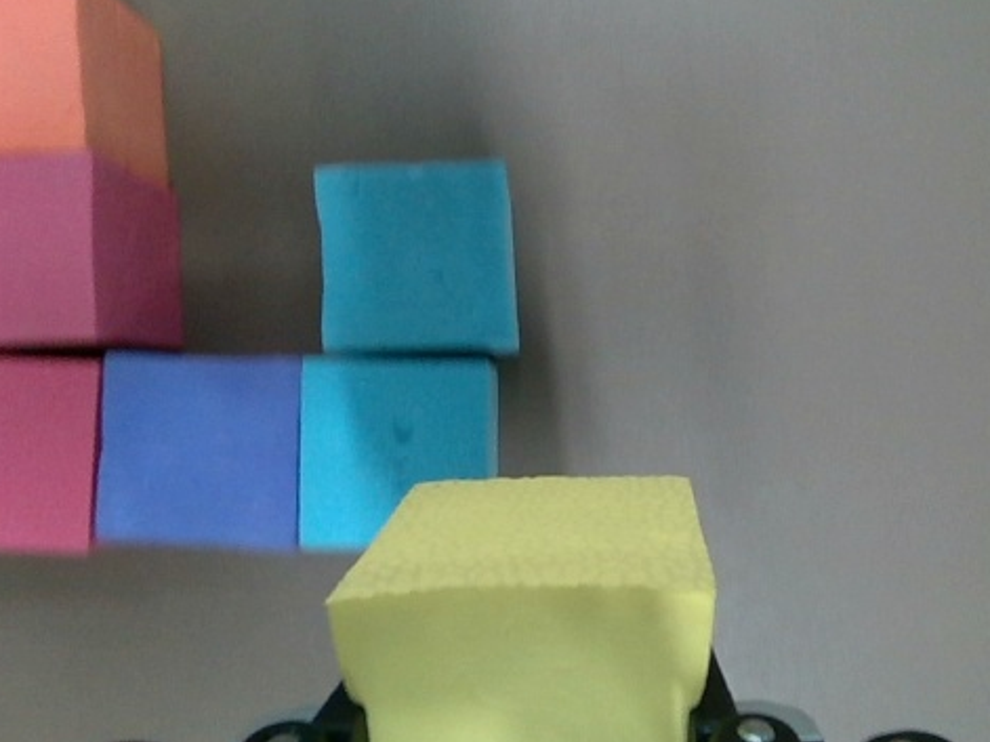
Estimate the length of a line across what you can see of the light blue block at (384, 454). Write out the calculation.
Real size ≈ 5.8 cm
Opposite edges: (301, 454), (495, 454)
Size in the image = 495 - 301 = 194 px
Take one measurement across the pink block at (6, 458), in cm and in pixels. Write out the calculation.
Real size ≈ 5.8 cm
Opposite edges: (4, 550), (9, 359)
Size in the image = √((9 - 4)² + (550 - 359)²) = 191 px
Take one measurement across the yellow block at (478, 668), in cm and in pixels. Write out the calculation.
Real size ≈ 5.5 cm
Opposite edges: (341, 668), (705, 668)
Size in the image = 705 - 341 = 364 px
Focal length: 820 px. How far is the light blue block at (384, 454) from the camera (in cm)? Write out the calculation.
Distance = focal length · real size / size in the image = 820 · 5.8 / 194 = 24.5 cm
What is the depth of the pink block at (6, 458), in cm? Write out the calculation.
Distance = focal length · real size / size in the image = 820 · 5.8 / 191 = 24.9 cm
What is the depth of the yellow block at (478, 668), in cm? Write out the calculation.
Distance = focal length · real size / size in the image = 820 · 5.5 / 364 = 12.4 cm
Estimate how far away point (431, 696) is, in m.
0.12
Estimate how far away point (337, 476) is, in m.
0.25
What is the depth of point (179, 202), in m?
0.31
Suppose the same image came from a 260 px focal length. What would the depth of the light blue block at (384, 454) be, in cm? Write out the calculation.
Distance = focal length · real size / size in the image = 260 · 5.8 / 194 = 7.8 cm
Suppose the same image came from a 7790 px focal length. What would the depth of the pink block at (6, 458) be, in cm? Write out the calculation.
Distance = focal length · real size / size in the image = 7790 · 5.8 / 191 = 236.6 cm
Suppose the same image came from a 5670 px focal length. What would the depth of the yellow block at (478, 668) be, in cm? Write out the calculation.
Distance = focal length · real size / size in the image = 5670 · 5.5 / 364 = 85.7 cm
